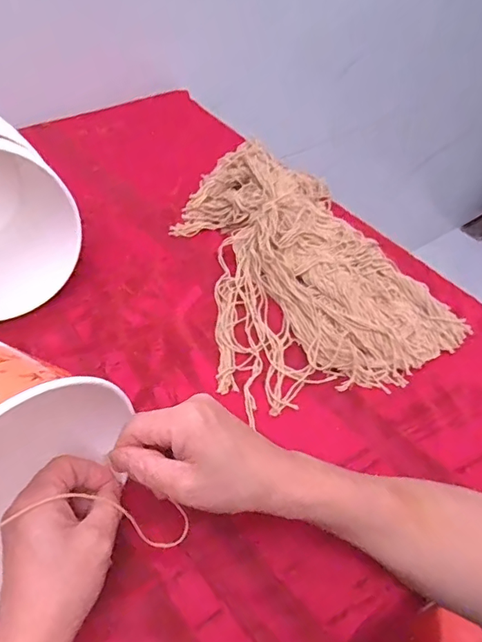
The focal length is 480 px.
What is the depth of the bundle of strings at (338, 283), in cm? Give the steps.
Edge pixels: (200, 181), (407, 382)
True size ≈ 32.4 cm
Size in the image = √((407 − 200)² + (382 − 181)²) = 289 px
Depth = focal length × true size ÷ size in the image = 480 × 32.4 ÷ 289 = 53.8 cm
